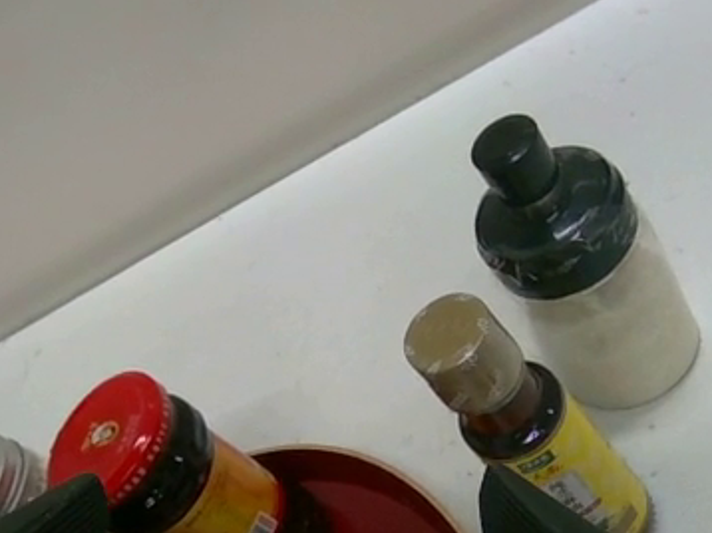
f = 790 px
(1) Sideways, where's the yellow-labelled bottle at pixel [524, 422] compared to the fingertips?
Options: right by 2.8 in | left by 2.8 in
Solution: right by 2.8 in
(2) How far ahead of the fingertips, along the gripper's axis, is the yellow-labelled bottle at pixel [524, 422]?
Options: 2.7 in | 1.3 in
Solution: 2.7 in
